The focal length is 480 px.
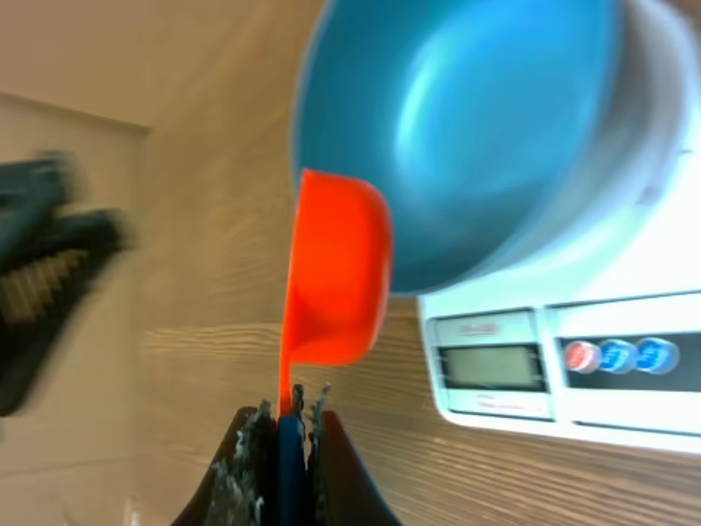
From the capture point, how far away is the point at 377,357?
34.8 centimetres

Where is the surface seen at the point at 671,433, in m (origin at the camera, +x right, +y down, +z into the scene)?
(0.127, 0.068, 0.200)

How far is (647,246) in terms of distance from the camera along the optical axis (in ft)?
0.664

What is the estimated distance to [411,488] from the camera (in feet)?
1.044

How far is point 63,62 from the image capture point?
62.0cm

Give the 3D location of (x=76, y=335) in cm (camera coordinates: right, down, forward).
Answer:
(-48.4, 12.8, 79.3)

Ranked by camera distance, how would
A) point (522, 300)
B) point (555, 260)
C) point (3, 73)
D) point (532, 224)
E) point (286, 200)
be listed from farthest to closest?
point (3, 73), point (286, 200), point (522, 300), point (555, 260), point (532, 224)

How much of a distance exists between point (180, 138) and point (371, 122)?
0.518 meters

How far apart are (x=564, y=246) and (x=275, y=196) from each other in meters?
0.318

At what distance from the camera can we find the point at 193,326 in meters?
0.618

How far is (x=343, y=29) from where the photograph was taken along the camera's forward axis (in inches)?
9.77

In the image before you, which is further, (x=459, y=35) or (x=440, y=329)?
(x=440, y=329)

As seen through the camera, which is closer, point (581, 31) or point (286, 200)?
point (581, 31)

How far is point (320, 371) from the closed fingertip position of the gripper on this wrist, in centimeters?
31.0

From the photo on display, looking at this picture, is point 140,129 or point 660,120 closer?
point 660,120

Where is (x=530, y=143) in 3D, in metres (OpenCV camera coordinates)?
(0.083, -0.055, 0.229)

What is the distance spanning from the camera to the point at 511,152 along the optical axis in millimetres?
236

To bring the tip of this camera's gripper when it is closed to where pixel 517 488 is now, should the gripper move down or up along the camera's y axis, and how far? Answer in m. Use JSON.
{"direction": "down", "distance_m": 0.087}

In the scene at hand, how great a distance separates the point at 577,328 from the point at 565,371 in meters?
0.022

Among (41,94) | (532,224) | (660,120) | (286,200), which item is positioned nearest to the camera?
(532,224)

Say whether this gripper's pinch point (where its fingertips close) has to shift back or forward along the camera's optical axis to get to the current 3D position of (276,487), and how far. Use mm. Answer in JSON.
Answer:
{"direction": "back", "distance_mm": 31}

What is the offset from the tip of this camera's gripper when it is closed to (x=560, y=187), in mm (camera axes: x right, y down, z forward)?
(72, -57, 53)

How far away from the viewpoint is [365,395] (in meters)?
0.356

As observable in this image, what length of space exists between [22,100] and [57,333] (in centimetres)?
76.4

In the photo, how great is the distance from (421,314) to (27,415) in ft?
2.506

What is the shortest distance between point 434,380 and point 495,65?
0.576ft

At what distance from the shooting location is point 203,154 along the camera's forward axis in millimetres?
626
